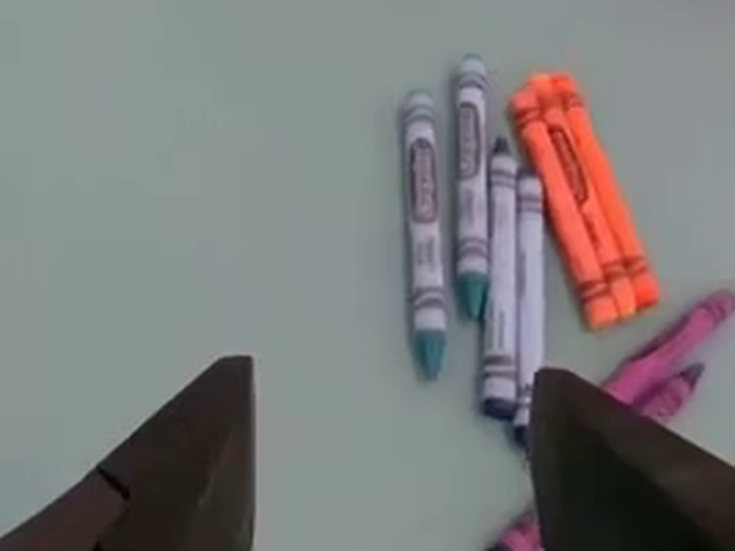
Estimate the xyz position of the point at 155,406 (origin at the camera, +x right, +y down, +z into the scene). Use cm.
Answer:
(-5.0, 3.1, 20.8)

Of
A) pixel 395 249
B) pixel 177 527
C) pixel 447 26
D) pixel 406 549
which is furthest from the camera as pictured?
pixel 447 26

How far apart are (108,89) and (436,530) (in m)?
0.145

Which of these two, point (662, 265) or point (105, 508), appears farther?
point (662, 265)

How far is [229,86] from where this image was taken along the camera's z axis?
0.257 meters

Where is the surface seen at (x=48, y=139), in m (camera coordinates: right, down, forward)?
(-0.084, -0.036, 0.228)

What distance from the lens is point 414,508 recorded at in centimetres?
21.9

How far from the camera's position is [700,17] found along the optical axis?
1.154 ft

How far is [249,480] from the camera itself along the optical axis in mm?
95

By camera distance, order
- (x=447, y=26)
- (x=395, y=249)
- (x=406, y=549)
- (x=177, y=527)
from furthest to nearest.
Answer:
1. (x=447, y=26)
2. (x=395, y=249)
3. (x=406, y=549)
4. (x=177, y=527)

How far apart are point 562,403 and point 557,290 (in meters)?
0.173

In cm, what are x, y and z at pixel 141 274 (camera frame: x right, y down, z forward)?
(-5.7, 0.0, 22.1)

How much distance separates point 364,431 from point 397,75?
0.118 metres

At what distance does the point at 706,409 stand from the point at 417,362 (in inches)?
3.57

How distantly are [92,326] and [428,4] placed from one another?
0.163 metres

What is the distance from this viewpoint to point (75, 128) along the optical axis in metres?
0.233

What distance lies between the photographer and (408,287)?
247mm

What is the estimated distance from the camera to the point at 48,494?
0.625 ft

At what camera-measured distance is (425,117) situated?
10.56 inches

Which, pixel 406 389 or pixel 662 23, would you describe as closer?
pixel 406 389

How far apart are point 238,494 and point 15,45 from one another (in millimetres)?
192

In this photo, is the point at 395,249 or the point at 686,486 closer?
the point at 686,486

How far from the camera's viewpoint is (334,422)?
0.728ft
